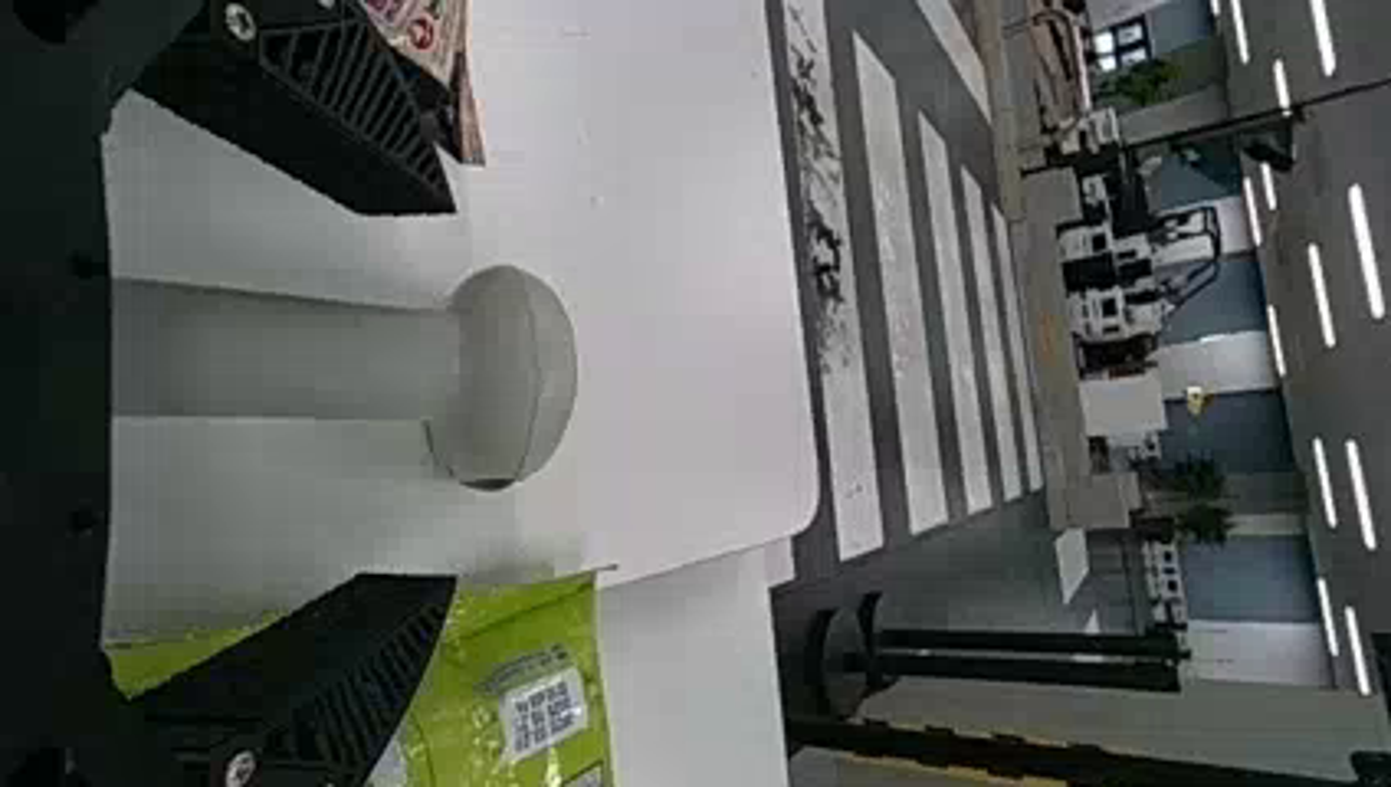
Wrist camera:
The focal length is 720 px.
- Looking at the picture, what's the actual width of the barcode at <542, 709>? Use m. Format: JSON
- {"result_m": 0.019}
